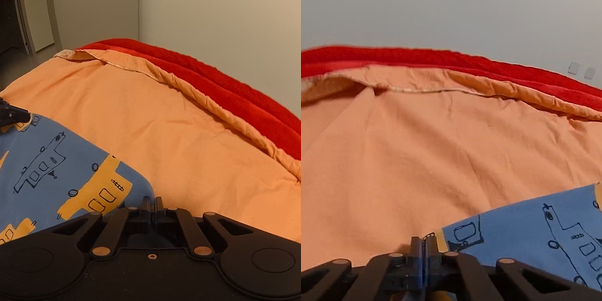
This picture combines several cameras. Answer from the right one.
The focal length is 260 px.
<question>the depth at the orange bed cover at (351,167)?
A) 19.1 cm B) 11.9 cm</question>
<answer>A</answer>
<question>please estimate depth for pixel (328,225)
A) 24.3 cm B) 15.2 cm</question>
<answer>B</answer>
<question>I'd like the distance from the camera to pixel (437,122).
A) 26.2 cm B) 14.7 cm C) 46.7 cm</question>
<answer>A</answer>
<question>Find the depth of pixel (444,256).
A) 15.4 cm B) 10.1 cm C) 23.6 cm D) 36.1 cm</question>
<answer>B</answer>
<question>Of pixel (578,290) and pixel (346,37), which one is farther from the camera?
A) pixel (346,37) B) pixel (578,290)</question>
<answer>A</answer>
